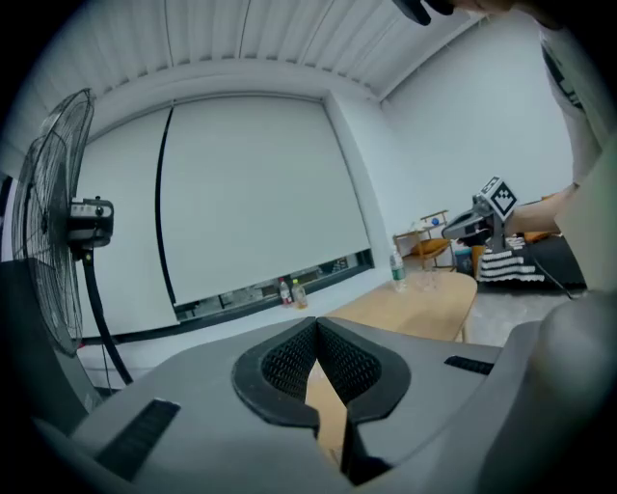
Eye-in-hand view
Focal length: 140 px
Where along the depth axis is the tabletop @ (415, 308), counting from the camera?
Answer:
Roughly 48.1 cm
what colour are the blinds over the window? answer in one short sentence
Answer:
the blinds are white.
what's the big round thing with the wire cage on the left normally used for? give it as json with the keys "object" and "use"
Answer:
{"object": "fan", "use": "moving air to cool a room"}
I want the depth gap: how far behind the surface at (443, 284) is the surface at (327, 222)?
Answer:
Roughly 69.8 cm
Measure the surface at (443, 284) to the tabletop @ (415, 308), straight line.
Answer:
Roughly 24.7 cm
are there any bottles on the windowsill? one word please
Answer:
yes
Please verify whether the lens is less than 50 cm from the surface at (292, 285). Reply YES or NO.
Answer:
NO
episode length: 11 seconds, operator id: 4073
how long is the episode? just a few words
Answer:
11 seconds
